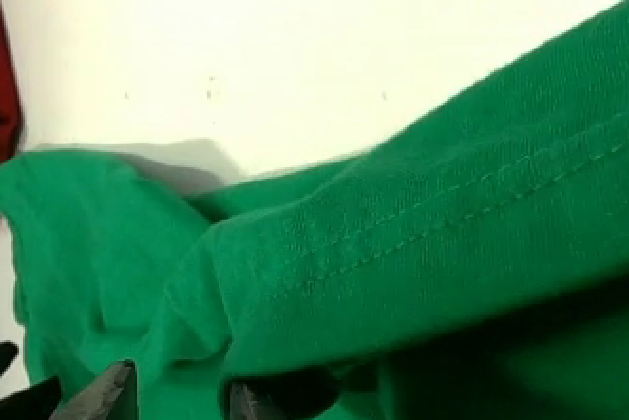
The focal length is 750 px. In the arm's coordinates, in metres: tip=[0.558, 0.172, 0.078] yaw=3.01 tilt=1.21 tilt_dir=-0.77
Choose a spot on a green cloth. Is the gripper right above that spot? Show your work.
Green cloth: at (546, 287)
Where the gripper would land: (412, 335)
Gap right in the image ~ 0.053 m
Gap up in the image ~ 0.028 m
Image right, in the arm's axes = (cos(yaw), sin(yaw)) = (cos(3.01), sin(3.01)) = (-0.991, 0.131)
Image up, in the arm's axes = (-sin(yaw), cos(yaw)) = (-0.131, -0.991)
Move = gap right * image right + gap up * image up = 0.053 * (-0.991, 0.131) + 0.028 * (-0.131, -0.991) = (-0.056, -0.021) m
Goal = tip + move = (0.558, 0.172) + (-0.056, -0.021) = (0.502, 0.151) m
Distance to move = sqrt((-0.056)**2 + (-0.021)**2) = 0.060 m
Lined up (within 0.02 m)? 0.060 >= 0.02, so no
